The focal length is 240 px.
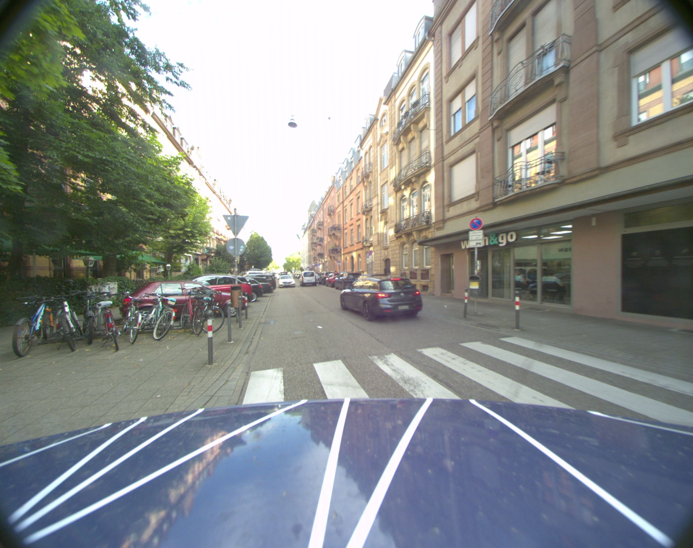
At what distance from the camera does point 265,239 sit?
6745cm

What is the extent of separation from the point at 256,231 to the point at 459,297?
62.8 m

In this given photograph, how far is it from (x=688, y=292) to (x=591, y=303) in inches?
70.4

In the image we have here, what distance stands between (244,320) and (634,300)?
37.4ft

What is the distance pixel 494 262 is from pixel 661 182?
671 centimetres

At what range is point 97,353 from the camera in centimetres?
507

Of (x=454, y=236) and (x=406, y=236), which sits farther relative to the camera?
(x=406, y=236)

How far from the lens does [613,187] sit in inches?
262

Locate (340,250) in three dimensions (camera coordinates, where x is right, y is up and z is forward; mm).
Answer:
(-1198, 4086, 37571)

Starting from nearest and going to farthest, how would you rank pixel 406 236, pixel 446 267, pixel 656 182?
pixel 656 182
pixel 446 267
pixel 406 236

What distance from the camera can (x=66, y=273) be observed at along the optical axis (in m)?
13.2

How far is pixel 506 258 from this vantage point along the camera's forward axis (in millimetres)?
10089

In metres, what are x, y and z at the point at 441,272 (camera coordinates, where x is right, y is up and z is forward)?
(5.30, 0.23, 13.85)

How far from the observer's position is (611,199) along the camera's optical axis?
6.70 m

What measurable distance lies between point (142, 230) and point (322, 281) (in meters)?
24.0

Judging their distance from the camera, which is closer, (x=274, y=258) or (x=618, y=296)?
(x=618, y=296)

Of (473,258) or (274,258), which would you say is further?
(274,258)

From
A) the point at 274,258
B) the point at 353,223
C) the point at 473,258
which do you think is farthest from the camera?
the point at 274,258

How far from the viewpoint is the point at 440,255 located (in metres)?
13.8

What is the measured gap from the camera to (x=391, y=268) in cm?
2027

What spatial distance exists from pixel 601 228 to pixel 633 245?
84 centimetres

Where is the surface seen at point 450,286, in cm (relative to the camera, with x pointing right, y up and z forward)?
(582, -57, 1382)

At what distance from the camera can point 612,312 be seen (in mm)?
6622
